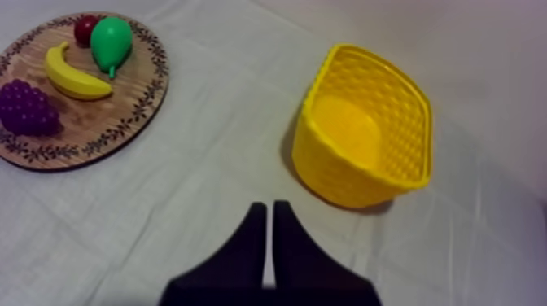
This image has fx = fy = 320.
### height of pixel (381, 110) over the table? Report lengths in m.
~0.029m

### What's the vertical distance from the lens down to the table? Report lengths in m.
~0.346m

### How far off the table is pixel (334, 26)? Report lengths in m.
~0.030m

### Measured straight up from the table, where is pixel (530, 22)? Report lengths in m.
~0.284m

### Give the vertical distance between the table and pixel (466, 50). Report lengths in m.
~0.148m

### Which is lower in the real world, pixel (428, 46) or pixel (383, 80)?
Pixel (383, 80)

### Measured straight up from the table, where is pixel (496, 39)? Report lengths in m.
~0.207m

